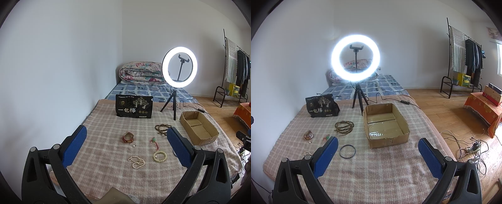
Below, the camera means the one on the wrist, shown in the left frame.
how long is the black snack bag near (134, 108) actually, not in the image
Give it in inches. 9.5 inches.
